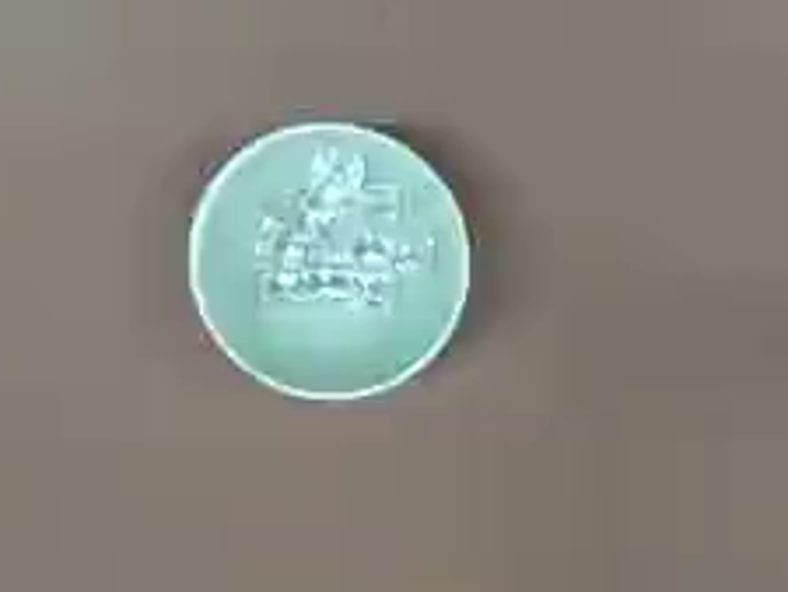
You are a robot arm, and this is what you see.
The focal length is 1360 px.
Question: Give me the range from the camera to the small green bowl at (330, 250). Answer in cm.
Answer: Roughly 62.3cm.

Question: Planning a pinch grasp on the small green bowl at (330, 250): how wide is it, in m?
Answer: roughly 0.126m

